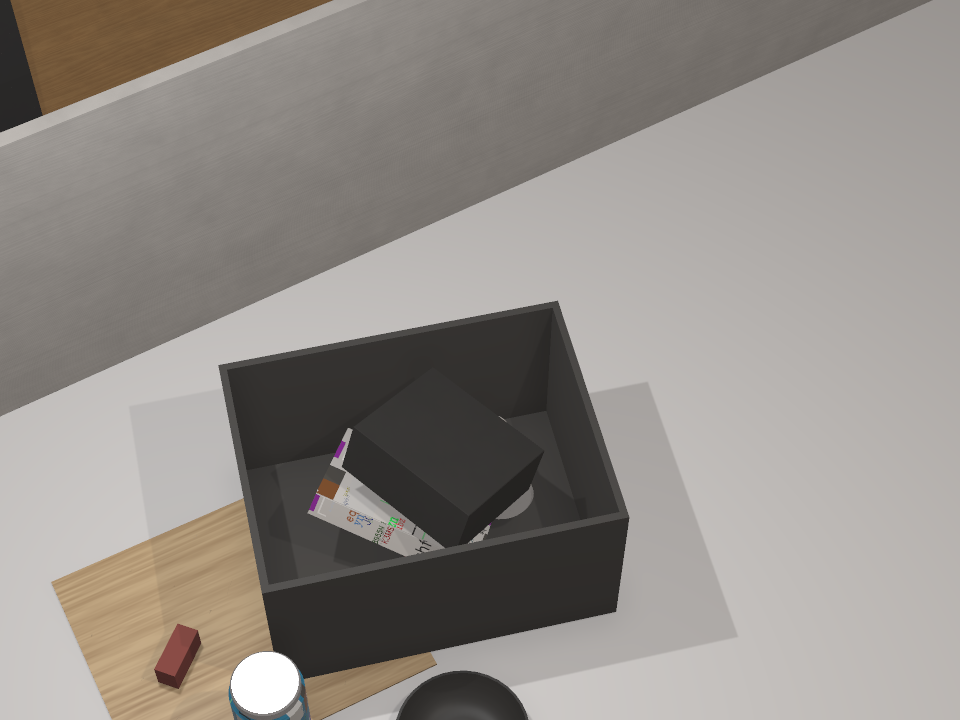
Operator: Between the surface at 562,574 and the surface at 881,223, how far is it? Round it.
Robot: 0.8 metres.
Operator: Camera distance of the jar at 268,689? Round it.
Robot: 1.9 metres.
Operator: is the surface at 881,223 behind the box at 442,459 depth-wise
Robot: Yes.
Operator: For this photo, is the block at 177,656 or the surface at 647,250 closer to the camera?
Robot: The block at 177,656.
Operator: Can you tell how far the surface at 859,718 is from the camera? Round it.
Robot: 2.1 metres.
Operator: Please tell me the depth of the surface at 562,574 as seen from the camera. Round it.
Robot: 2.0 metres.
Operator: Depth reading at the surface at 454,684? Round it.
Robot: 2.1 metres.
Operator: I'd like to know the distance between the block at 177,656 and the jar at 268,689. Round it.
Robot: 0.2 metres.
